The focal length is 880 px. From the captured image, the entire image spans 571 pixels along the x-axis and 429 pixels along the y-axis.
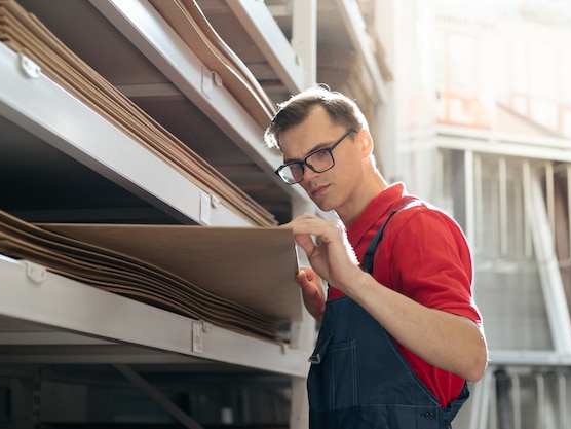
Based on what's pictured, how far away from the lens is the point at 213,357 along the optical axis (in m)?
1.70

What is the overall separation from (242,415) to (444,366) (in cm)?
269

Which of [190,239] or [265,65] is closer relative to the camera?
[190,239]

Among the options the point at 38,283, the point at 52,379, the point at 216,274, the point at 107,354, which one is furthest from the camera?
the point at 52,379

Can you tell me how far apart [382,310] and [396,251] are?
0.17 meters

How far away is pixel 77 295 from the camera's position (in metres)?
1.15

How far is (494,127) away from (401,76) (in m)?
0.90

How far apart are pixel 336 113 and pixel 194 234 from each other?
51 centimetres

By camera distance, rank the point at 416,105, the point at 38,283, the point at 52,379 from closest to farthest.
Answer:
the point at 38,283, the point at 52,379, the point at 416,105

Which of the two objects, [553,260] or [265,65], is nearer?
[265,65]

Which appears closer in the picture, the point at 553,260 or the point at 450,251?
the point at 450,251

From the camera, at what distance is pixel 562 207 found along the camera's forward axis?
17.9ft

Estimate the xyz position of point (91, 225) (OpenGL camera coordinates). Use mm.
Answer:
(-282, -16, -1270)

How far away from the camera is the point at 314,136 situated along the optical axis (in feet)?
5.54

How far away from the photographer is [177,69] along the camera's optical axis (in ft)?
5.05

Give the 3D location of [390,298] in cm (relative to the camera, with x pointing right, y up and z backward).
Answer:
(16, -13, -137)

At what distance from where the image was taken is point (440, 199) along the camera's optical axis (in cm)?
506

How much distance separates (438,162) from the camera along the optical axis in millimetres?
5053

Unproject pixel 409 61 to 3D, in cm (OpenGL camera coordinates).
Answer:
(66, 82, -472)

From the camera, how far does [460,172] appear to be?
5.10m

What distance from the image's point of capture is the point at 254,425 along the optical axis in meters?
2.70

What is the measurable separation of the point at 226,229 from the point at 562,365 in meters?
3.90

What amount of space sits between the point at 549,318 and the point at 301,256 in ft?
9.71
